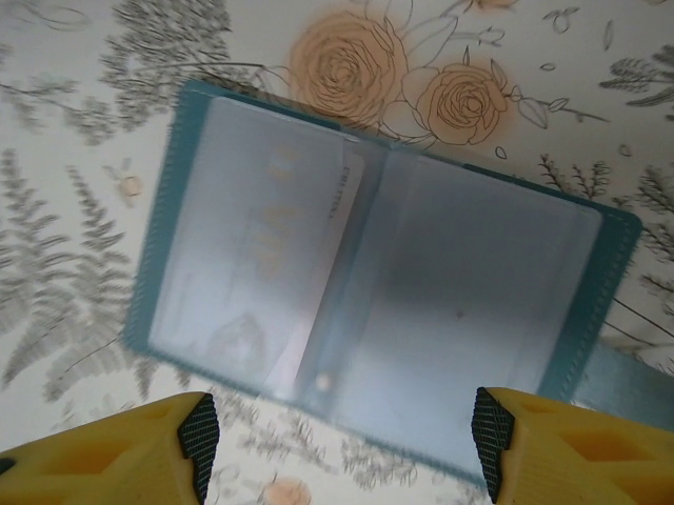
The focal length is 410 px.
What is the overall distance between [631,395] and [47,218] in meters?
0.224

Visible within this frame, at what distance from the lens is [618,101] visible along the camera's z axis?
0.128m

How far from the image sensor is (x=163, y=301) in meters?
0.151

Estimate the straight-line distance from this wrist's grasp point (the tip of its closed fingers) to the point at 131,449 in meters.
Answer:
0.044

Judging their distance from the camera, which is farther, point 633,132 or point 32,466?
point 633,132

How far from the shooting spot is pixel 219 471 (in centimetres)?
16.5

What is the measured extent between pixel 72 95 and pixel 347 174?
114 millimetres

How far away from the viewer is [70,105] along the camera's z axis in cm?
15.8

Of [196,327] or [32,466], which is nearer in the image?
[32,466]

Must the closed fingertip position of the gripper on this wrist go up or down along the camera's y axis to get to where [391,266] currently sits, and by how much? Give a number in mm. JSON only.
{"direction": "up", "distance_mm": 31}

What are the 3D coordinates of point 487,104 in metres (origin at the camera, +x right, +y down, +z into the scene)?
(0.048, -0.048, 0.134)

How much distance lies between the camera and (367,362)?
0.461 feet

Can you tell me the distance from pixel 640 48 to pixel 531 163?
0.046 m

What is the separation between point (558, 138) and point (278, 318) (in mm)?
111

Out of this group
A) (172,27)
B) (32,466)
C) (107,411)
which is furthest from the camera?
(107,411)

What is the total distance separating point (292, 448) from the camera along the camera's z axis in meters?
0.158

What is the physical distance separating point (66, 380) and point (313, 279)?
120 millimetres

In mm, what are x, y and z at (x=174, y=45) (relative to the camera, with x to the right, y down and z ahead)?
(-61, -76, 149)

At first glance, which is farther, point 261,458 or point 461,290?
point 261,458

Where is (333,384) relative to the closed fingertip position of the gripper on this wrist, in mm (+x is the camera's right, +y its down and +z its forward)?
(-4, 11, 50)

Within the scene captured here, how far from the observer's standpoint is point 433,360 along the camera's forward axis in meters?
0.137

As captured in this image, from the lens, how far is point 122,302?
0.164 meters

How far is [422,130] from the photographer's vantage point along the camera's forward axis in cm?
13.8

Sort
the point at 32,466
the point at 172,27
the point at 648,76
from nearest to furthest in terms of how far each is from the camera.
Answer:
the point at 32,466
the point at 648,76
the point at 172,27

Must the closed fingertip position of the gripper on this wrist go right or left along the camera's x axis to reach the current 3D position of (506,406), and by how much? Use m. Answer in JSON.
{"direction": "right", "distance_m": 0.031}

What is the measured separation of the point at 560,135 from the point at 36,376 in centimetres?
22.5

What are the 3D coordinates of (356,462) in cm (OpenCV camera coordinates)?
(0.6, 8.0, 15.5)
